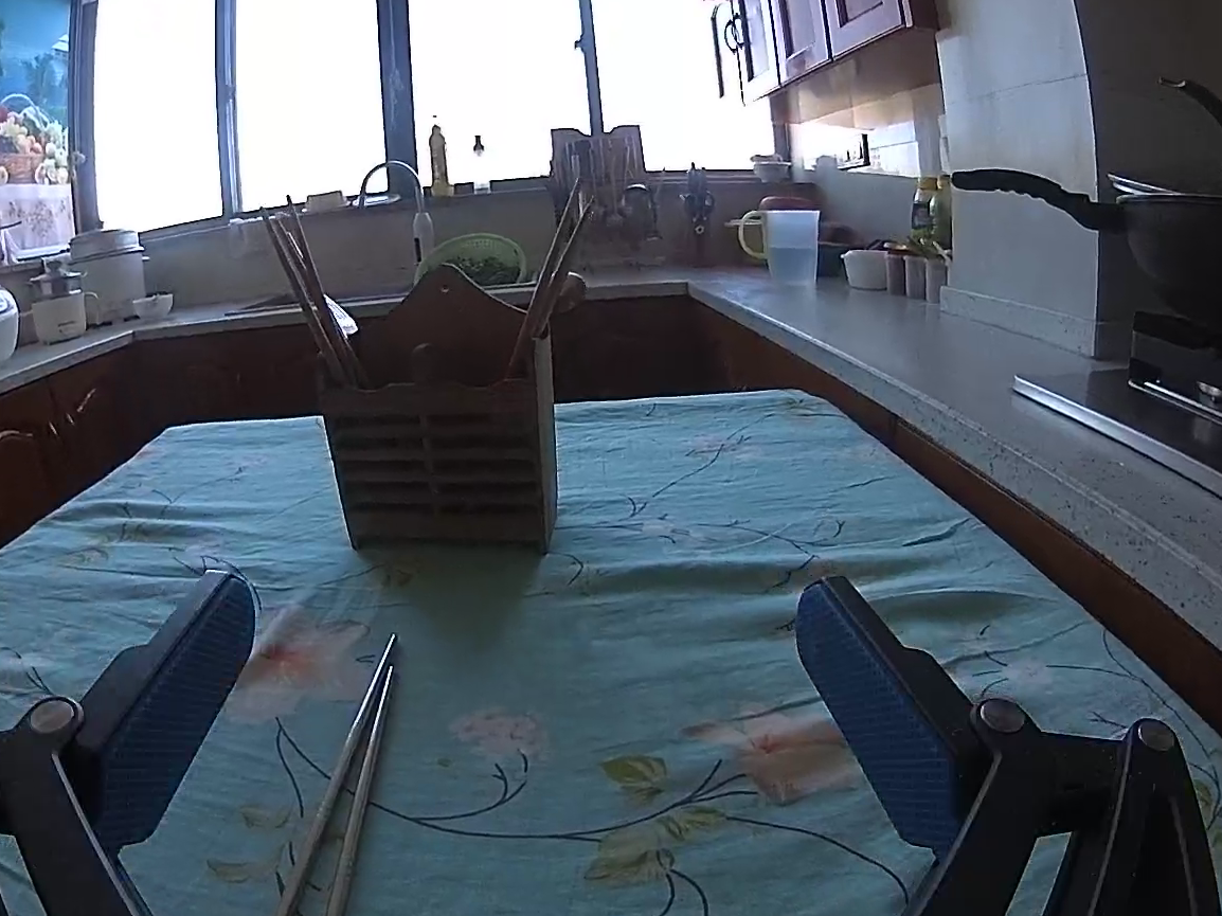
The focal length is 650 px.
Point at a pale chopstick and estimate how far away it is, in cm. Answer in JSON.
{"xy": [380, 677], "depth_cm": 28.0}
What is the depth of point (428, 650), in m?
0.30
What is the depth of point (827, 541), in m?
0.36
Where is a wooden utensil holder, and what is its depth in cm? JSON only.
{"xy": [433, 462], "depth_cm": 39.3}
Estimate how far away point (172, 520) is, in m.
0.46
